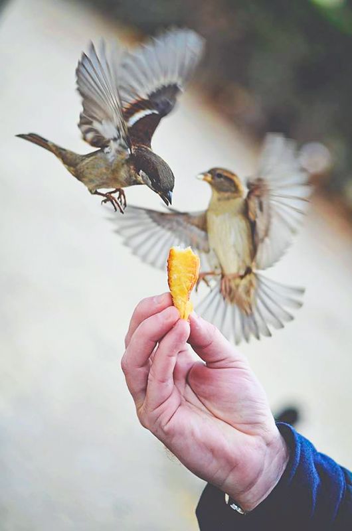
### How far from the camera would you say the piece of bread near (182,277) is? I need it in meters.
about 0.735 m

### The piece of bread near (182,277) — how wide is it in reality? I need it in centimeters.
about 2.1 cm

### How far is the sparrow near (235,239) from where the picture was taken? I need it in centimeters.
about 81.1 cm

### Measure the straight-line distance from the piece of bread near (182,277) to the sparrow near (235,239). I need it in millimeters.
about 91 mm

